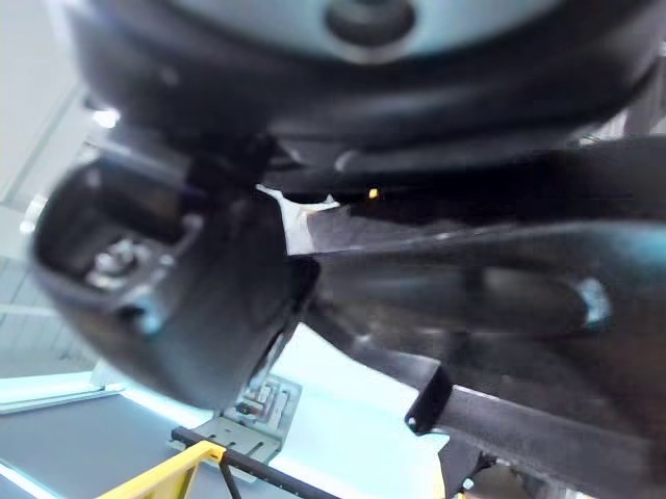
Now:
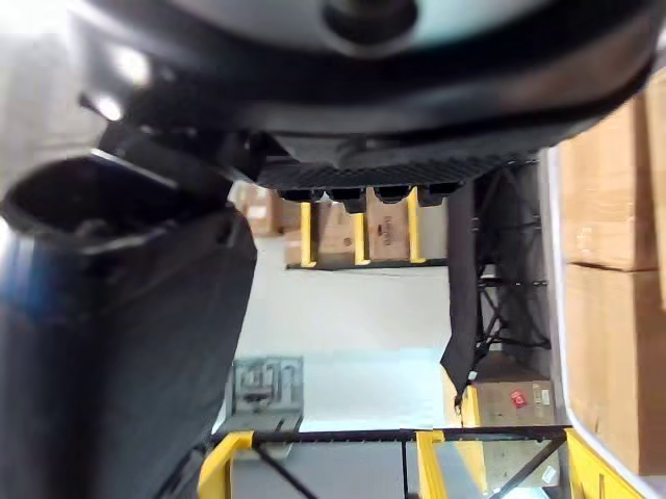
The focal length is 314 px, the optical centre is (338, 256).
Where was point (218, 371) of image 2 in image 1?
on the gripper
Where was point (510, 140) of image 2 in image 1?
on the gripper
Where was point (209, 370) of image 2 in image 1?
on the gripper
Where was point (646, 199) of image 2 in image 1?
out of view
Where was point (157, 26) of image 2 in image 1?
on the gripper
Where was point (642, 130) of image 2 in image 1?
out of view
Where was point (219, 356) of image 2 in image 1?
on the gripper
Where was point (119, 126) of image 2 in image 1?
on the gripper
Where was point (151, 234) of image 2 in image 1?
on the gripper
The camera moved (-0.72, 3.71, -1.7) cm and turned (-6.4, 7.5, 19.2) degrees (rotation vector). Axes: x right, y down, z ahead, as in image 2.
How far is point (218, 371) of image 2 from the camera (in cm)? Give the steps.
In image 1: it moves with the camera, so can't triangulate
Estimated depth ≈ 9.2 cm
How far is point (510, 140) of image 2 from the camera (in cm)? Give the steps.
In image 1: it moves with the camera, so can't triangulate
Estimated depth ≈ 5.7 cm
